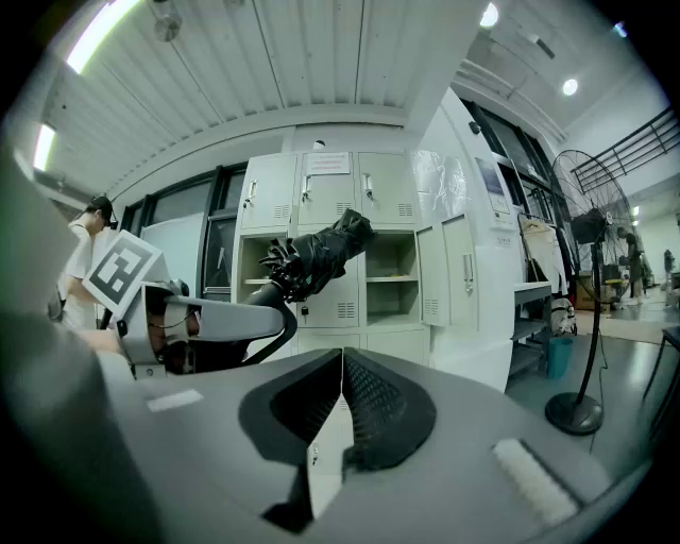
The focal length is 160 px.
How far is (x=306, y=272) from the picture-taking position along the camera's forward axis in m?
0.18

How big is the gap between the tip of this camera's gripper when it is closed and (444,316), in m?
0.61

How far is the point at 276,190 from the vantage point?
71.8cm

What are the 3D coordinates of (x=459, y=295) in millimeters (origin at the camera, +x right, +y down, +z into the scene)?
(424, 92, 494)

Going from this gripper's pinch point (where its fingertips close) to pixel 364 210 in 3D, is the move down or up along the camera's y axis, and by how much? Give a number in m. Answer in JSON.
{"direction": "up", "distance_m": 0.323}

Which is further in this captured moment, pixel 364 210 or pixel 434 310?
pixel 364 210

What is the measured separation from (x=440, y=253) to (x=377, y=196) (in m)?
0.38

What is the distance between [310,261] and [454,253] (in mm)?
562

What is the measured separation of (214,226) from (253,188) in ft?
3.79

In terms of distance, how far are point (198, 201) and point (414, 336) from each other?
2492 mm

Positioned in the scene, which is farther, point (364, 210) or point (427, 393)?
point (364, 210)

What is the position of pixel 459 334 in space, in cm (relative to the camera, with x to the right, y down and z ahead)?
(52.4, 28.3, 58.7)

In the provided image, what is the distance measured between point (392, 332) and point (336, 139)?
1605 mm

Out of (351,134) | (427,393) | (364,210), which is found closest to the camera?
(427,393)

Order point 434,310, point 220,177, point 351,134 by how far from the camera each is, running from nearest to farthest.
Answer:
point 434,310 < point 351,134 < point 220,177

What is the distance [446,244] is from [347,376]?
2.053ft

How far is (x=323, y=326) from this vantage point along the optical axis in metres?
0.64

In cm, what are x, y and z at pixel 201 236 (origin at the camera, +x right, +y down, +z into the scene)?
(-148.5, -36.1, 137.3)

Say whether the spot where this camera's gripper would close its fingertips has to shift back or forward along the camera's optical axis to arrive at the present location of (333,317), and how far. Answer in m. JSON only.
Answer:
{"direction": "forward", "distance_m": 0.540}

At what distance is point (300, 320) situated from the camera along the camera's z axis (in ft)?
2.12

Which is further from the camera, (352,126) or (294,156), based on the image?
(352,126)

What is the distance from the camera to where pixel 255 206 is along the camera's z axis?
711 millimetres

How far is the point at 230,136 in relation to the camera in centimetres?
126.3

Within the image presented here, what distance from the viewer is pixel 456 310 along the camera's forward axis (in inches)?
19.71

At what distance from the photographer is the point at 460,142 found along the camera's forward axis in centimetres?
104.4

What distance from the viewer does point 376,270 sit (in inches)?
42.20

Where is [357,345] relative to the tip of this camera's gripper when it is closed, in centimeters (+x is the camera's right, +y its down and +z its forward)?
(7.6, 26.2, 52.4)
